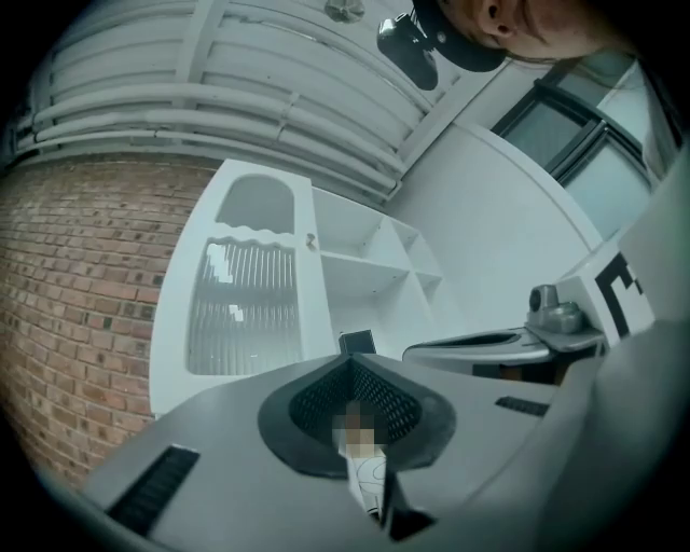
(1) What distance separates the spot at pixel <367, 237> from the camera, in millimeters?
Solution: 824 mm, roughly.
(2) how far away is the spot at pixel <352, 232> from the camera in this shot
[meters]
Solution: It's 0.786 m away.
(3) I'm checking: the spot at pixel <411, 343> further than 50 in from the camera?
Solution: no
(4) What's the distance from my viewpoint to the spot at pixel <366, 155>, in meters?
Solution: It's about 1.316 m away.
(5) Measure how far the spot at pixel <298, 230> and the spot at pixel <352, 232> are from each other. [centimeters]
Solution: They're about 44.6 cm apart.
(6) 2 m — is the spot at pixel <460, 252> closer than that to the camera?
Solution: yes
